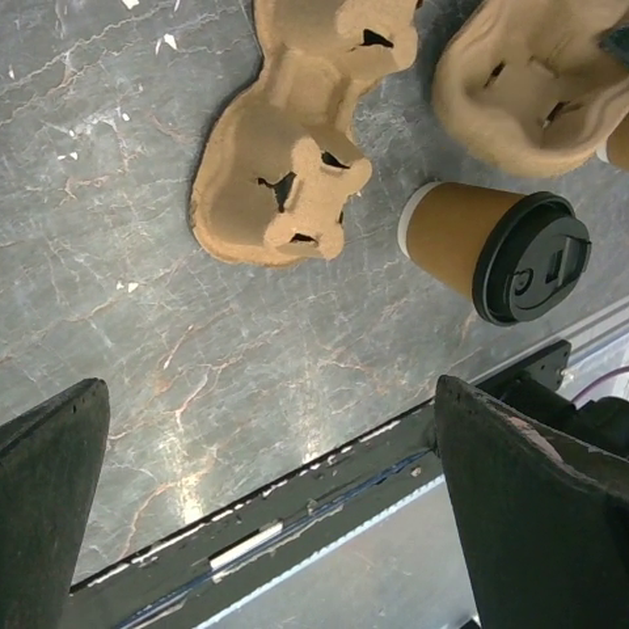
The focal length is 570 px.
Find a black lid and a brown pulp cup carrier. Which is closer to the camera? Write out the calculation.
Black lid: at (531, 265), depth ≈ 34.0 cm
Brown pulp cup carrier: at (285, 169), depth ≈ 29.0 cm
Depths: 29.0 < 34.0
Closer: brown pulp cup carrier
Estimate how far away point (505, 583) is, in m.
0.10
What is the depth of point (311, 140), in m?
0.29
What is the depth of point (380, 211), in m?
0.40
